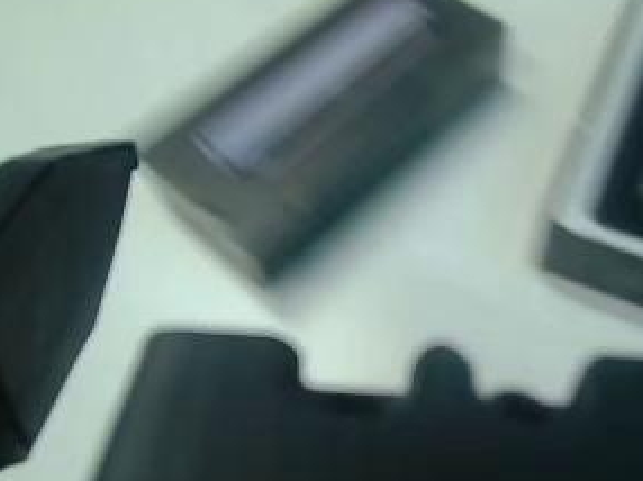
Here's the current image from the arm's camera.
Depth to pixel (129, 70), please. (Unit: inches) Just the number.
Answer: 9.7
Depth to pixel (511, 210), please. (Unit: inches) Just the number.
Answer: 7.7
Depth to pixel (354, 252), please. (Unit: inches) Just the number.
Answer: 7.7
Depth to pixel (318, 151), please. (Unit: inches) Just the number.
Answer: 7.9
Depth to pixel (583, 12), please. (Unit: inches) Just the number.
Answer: 9.1
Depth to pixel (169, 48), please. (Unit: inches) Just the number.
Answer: 9.8
